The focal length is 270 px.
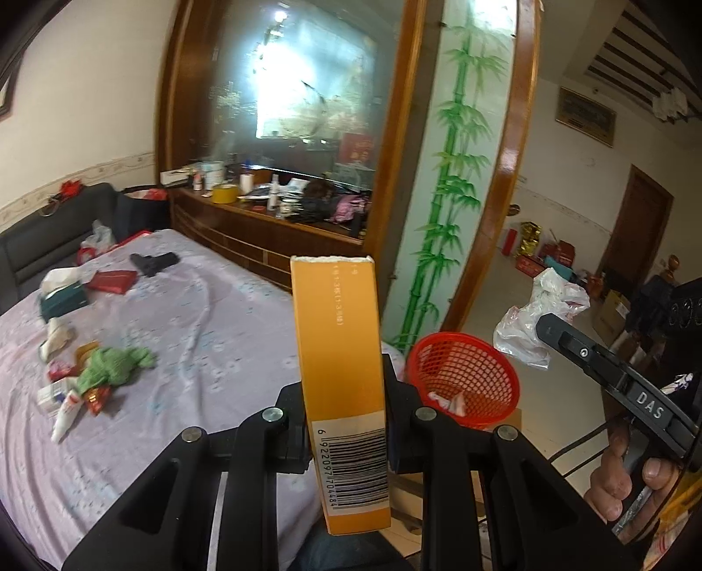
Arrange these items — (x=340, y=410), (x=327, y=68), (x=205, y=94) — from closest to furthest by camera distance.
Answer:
(x=340, y=410), (x=327, y=68), (x=205, y=94)

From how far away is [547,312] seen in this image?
0.13m

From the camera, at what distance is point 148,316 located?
44.1 centimetres

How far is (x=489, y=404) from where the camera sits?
43.5 centimetres

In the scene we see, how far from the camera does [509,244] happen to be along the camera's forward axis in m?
3.39

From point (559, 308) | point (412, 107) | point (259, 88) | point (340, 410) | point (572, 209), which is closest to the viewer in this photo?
point (340, 410)

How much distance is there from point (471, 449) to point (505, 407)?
1.308 feet

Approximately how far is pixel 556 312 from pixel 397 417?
0.13m

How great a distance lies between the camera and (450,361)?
51.1 cm

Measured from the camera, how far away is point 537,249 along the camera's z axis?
3.13 metres

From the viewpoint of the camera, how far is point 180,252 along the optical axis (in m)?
0.66

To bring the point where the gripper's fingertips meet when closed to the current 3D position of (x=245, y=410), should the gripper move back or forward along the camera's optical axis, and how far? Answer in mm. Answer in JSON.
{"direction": "forward", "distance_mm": 201}

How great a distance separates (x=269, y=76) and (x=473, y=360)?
1104mm

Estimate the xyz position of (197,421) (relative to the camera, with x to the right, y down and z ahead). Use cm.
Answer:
(-20.9, 17.7, 29.6)

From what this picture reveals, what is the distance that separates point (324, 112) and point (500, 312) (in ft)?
7.01

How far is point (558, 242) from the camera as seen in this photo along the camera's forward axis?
2930mm

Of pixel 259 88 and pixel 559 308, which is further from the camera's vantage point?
pixel 259 88

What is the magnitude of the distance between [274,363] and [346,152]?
0.62 meters

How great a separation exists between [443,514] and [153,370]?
0.46 metres

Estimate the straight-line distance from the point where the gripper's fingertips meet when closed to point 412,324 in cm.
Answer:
75.8

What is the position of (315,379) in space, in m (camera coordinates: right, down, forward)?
(-0.010, 0.025, 0.075)

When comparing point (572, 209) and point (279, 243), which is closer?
point (279, 243)

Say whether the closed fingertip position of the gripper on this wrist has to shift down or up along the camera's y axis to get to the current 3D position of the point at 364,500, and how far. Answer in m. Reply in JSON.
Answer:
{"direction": "down", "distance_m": 0.040}

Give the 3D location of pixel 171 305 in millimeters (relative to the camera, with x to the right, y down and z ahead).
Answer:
(-378, 28, 482)

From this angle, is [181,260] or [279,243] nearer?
[181,260]

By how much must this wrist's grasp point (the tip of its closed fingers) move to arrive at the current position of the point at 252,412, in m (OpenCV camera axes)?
(-0.135, 0.131, 0.201)

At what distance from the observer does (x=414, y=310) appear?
2.724 feet
